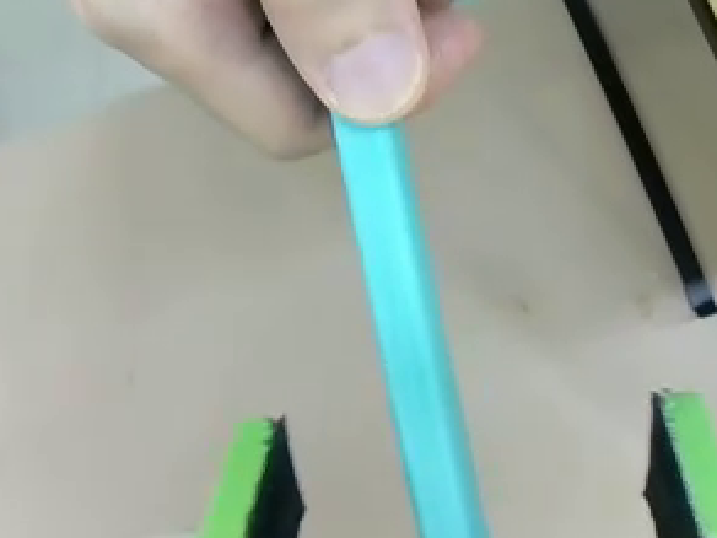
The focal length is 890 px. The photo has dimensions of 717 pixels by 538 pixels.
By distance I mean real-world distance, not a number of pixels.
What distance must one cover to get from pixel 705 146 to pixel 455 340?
157 millimetres

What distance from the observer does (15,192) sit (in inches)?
18.19

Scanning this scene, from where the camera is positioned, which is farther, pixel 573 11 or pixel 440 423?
pixel 573 11

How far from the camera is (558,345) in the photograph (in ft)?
1.36

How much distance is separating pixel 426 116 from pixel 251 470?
1.085 ft

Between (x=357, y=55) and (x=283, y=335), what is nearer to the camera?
(x=357, y=55)

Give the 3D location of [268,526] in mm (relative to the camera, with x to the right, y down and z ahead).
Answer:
(-13, 37, 123)

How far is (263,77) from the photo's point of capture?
135mm

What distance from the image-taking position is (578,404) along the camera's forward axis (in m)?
0.41

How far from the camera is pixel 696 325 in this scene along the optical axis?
1.332 ft

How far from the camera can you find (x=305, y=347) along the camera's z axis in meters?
0.43

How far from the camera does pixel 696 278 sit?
1.336 feet

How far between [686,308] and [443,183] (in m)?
0.13

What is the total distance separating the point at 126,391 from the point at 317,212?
13.3 cm

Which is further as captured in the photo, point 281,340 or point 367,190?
point 281,340

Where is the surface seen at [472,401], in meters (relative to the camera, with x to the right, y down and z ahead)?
(0.053, 0.063, 0.416)

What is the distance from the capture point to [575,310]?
16.32 inches
